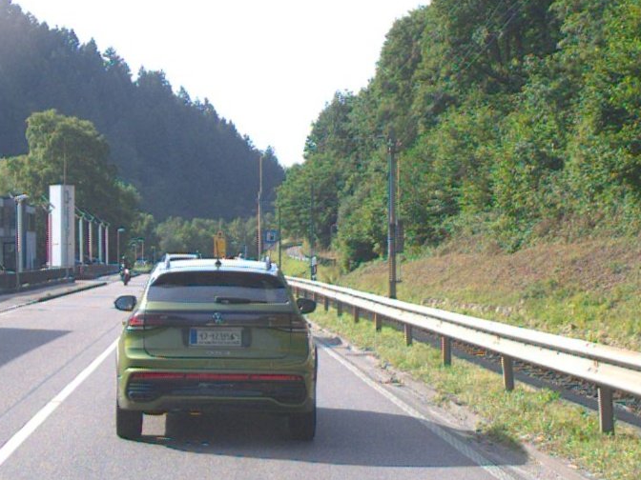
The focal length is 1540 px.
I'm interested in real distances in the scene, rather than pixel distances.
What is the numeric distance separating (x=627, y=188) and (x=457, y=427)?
116ft

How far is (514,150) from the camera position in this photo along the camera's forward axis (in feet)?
223

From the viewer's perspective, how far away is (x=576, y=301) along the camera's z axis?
1736 inches

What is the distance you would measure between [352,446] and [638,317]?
91.1 feet

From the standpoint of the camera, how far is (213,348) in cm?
1217

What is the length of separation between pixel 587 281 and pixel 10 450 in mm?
36896

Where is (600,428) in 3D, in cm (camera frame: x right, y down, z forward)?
(225, 145, 1260)

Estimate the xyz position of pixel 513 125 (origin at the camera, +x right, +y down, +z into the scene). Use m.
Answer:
(9.14, -5.19, 73.84)

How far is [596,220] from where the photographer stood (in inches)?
2233

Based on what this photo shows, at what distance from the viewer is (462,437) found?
13.8 m

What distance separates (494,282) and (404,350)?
121 ft

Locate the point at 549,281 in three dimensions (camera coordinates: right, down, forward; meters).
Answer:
(7.21, 1.26, 49.15)

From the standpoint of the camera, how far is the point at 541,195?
66.5 m

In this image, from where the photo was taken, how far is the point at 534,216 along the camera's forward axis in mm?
69123

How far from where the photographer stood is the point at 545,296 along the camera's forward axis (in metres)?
48.2

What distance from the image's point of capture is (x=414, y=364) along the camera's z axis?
2099 centimetres
